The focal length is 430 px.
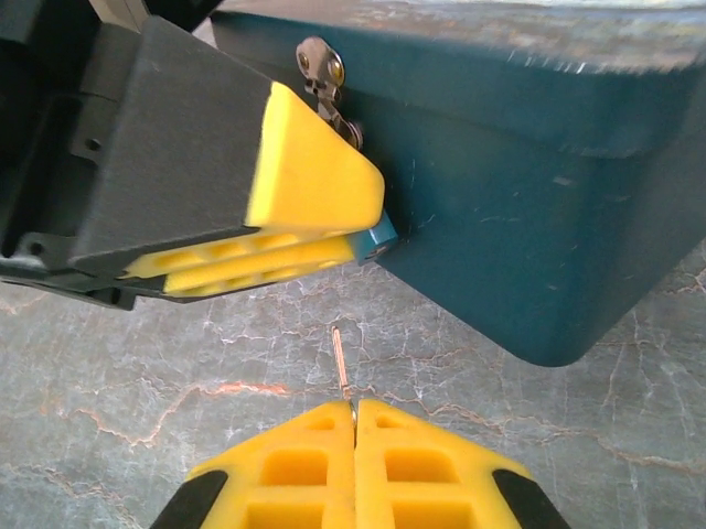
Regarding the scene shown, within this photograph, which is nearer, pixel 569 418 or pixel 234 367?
pixel 569 418

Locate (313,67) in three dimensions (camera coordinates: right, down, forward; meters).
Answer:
(-0.012, -0.052, 0.115)

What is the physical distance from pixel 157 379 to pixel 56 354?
0.143m

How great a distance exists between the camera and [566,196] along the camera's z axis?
8.1 cm

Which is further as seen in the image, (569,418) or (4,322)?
(4,322)

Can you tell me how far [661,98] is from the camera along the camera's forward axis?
6.4cm

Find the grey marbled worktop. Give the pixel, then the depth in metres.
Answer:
(166,352), 0.293 metres

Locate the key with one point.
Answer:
[342,358]

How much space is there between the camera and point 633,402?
0.503 ft

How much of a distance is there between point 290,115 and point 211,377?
0.209 metres

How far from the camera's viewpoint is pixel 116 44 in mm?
98

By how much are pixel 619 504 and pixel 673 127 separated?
13.3 cm

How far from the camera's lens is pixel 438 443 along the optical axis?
72 millimetres

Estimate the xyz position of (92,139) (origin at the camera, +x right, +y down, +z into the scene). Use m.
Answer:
(-0.058, -0.027, 0.094)

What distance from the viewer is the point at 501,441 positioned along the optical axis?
0.169 meters

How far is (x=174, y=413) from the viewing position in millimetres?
263

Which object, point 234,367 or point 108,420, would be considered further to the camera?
point 108,420

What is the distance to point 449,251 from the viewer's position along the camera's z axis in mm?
116
